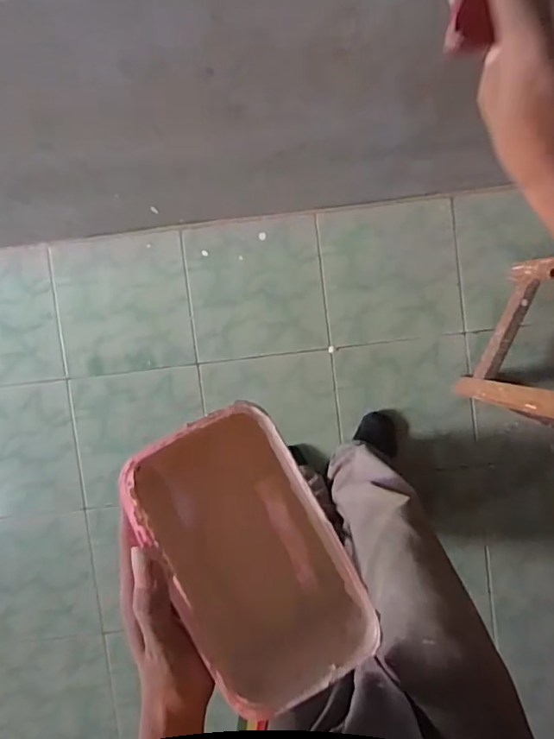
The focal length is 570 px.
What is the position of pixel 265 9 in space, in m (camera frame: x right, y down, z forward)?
(-0.010, -0.301, 0.477)

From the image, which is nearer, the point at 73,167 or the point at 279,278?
the point at 73,167

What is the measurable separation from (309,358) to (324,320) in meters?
0.090

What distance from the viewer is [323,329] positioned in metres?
1.257

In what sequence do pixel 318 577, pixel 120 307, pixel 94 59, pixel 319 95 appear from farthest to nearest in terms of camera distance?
pixel 120 307 → pixel 319 95 → pixel 94 59 → pixel 318 577

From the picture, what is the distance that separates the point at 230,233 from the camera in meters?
1.234

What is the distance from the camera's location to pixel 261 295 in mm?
1256

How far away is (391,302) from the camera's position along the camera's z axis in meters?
1.242

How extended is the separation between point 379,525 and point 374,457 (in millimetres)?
307

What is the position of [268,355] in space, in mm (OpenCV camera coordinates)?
(-18, -32, 1266)

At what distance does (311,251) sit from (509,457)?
626 millimetres

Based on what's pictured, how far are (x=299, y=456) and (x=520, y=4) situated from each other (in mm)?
1028

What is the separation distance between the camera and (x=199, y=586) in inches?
16.80

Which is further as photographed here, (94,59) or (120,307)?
(120,307)

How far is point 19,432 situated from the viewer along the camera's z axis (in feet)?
4.102

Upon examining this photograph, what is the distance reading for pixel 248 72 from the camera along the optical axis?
57.7 cm

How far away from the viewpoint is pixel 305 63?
56.2 cm

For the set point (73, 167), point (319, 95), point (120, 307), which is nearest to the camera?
point (319, 95)

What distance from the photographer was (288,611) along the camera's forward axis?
42.7 centimetres

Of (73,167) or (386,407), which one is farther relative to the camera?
(386,407)

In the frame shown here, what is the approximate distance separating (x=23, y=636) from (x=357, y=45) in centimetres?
136.7

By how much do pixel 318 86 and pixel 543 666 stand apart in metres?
1.285

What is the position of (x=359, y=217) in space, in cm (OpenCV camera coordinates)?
(17.6, -32.5, 121.7)
